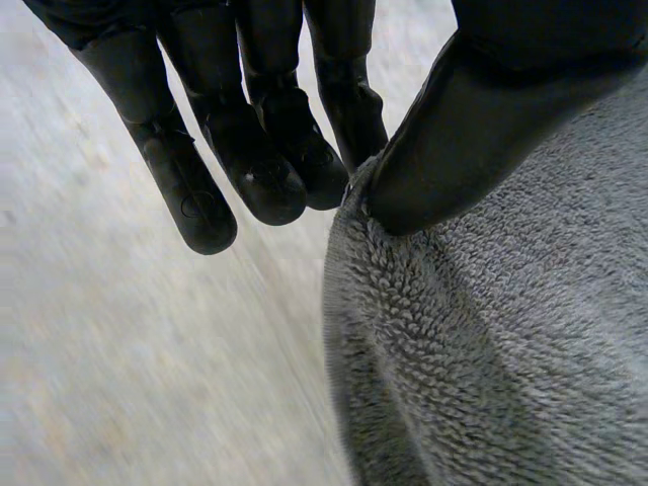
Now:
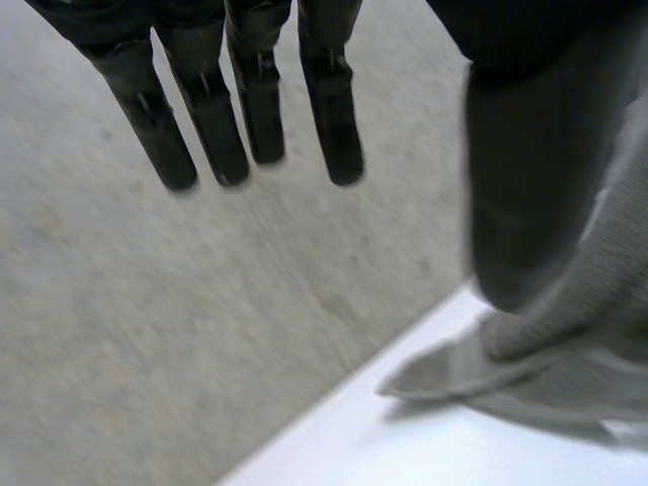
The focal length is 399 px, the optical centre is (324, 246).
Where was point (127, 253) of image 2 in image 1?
[187, 471]
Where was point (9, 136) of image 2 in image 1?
[91, 345]
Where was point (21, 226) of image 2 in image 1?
[88, 443]
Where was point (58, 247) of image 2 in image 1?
[119, 466]
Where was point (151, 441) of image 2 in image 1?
out of view
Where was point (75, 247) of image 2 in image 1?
[136, 466]
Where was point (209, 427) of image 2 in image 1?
out of view
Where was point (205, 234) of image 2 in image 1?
[268, 446]
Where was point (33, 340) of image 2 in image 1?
out of view
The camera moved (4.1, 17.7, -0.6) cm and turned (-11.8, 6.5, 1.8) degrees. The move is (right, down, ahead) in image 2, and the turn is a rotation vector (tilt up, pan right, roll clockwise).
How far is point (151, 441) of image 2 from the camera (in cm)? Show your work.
Match in image 1: out of view, so can't triangulate
Depth by eye ≈ 50.6 cm
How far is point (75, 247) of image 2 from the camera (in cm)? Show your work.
Match in image 1: (136, 466)
Lens distortion: small
With the camera's turn undone = (136, 466) rotated by (11.8, -6.5, -1.8) degrees = (103, 384)
Shift in y = 384 − 247 = 137 px
Pixels from centre = 384 − 246 = 138 px
Depth = (focal length × move down − pixels from centre × move ahead) / shift = (399 × 17.7 − 138 × (-0.6)) / 137 = (7062.3 − (-82.8)) / 137 = 7145.1 / 137 = 52.2 cm
